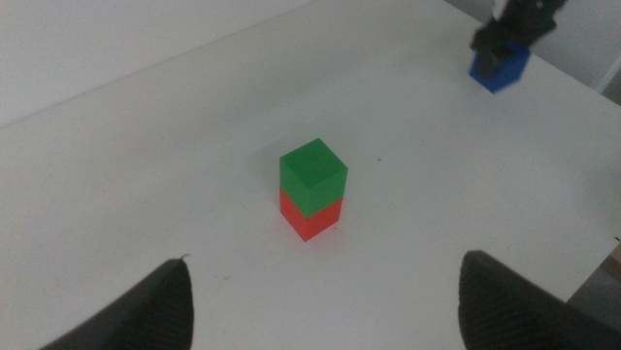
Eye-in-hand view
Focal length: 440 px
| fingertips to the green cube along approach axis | 30.6 cm |
